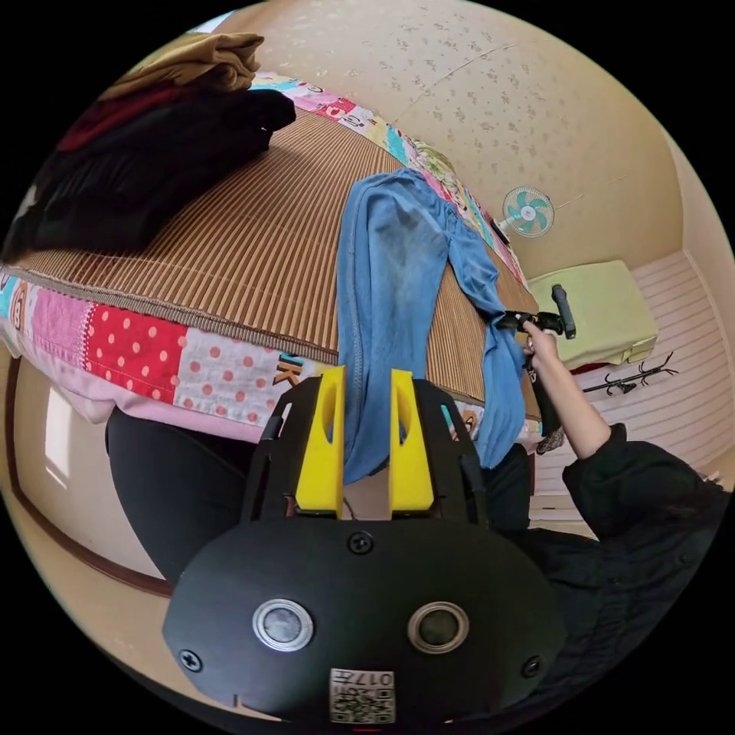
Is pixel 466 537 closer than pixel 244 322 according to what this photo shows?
Yes

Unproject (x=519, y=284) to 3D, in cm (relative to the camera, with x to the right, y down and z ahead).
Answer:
(88.3, -54.8, 104.6)

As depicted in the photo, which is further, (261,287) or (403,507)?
(261,287)

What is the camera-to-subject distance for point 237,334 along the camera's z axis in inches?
7.25

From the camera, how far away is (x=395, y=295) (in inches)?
12.78

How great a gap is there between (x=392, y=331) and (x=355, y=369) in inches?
3.53

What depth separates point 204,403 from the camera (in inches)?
7.04

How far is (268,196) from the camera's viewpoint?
0.795ft

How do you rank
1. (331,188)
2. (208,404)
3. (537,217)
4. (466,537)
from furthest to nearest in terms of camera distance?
(537,217)
(331,188)
(208,404)
(466,537)

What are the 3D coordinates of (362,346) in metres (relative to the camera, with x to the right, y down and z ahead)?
(-0.011, -0.036, 0.259)

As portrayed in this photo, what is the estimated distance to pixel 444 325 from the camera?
407mm

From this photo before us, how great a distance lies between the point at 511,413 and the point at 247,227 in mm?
630

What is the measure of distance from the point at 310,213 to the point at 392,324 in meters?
0.225

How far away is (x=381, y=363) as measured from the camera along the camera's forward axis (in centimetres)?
26.9

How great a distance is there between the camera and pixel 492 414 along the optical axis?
1.380 feet

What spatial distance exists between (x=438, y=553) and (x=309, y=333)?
0.225 m

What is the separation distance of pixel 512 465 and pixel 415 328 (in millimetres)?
467

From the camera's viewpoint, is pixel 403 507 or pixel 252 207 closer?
pixel 403 507

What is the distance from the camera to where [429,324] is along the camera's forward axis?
0.365 m

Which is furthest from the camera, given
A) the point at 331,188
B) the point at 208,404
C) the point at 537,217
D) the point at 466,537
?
the point at 537,217

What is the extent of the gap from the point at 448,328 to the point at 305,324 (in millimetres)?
297

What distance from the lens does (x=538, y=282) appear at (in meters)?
1.699

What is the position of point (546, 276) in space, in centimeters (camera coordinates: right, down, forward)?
(177.5, -101.0, 162.9)
